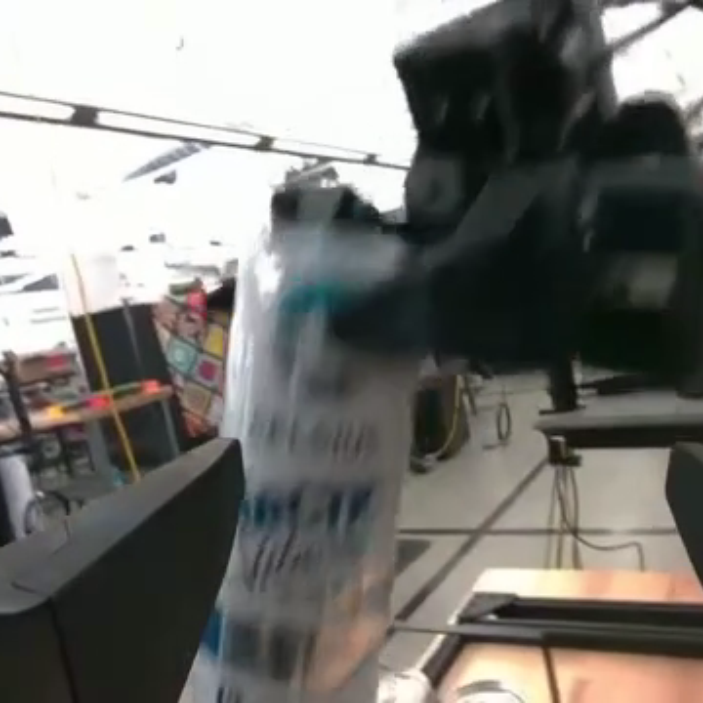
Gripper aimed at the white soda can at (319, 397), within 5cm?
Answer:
Yes
